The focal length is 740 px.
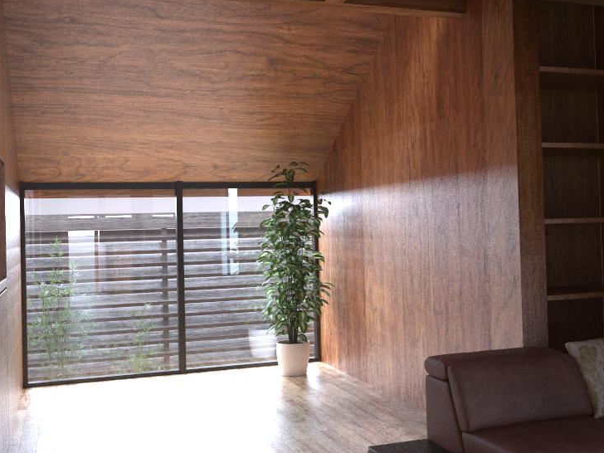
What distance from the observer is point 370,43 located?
5030 mm

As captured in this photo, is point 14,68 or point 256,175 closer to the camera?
point 14,68

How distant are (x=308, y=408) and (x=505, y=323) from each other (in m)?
1.58

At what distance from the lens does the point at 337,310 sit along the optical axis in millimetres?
5966

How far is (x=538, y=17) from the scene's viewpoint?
161 inches

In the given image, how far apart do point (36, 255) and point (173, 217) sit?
1081 mm

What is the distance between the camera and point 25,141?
5.27 meters

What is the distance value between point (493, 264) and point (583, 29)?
1535 millimetres

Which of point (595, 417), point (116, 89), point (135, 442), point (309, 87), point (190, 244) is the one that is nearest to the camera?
point (595, 417)

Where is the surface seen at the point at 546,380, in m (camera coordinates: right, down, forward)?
(1.05, 0.66, 3.13)

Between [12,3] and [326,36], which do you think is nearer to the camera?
[12,3]

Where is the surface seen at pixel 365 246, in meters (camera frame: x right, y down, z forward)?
(0.47, 0.15, 5.37)

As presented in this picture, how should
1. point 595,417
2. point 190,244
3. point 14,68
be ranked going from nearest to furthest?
point 595,417 < point 14,68 < point 190,244

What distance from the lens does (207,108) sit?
5.31m

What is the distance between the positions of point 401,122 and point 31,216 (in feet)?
9.64

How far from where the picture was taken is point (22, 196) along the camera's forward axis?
565cm

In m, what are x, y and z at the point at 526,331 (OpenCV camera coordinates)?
(1.09, 0.51, 3.54)

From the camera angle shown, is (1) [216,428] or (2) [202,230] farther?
(2) [202,230]

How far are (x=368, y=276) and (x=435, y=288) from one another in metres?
1.01

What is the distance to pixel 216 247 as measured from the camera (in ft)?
20.1

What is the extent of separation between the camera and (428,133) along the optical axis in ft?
14.4

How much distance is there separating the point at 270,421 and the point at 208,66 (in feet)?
7.68

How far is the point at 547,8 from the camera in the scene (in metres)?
4.10
